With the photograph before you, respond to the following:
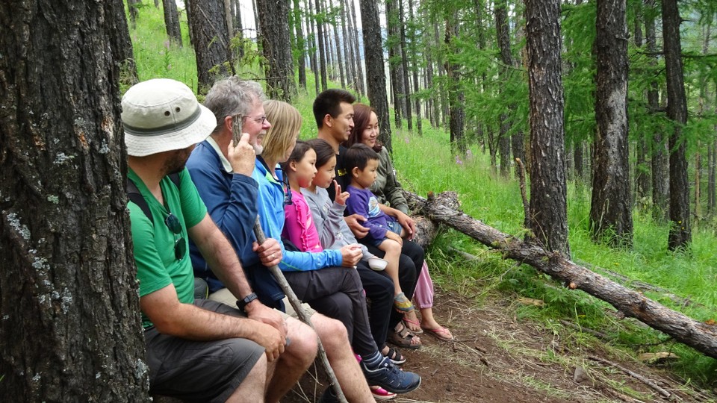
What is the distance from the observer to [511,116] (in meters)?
9.31

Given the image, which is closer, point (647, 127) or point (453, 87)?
point (647, 127)

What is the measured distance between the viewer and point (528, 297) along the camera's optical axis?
5.62 metres

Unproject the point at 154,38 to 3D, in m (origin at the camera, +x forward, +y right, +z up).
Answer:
(17.28, -6.47, 5.17)

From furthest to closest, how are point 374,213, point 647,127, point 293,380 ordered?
point 647,127 → point 374,213 → point 293,380

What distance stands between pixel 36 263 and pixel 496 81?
9372 mm

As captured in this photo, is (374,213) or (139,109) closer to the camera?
(139,109)

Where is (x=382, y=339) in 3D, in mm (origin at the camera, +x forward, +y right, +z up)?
(3832, 171, -973)

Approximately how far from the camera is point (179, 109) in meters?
2.40

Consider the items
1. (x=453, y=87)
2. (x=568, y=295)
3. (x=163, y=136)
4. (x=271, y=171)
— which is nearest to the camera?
(x=163, y=136)

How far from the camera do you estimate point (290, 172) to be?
3.56 meters

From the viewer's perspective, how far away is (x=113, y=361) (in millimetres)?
1830

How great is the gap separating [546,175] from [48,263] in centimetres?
538

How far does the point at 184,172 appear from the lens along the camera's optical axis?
2596mm

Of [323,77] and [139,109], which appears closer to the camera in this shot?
[139,109]

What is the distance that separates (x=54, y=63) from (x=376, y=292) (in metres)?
2.60

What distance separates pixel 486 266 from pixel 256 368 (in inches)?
161

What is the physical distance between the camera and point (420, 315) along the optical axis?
4859mm

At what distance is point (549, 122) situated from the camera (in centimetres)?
607

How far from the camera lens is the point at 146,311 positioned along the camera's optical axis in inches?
85.4

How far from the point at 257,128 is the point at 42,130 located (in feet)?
5.14

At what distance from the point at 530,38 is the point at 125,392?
551 centimetres

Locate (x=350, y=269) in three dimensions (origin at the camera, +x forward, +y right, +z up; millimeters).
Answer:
(3365, -48, -417)
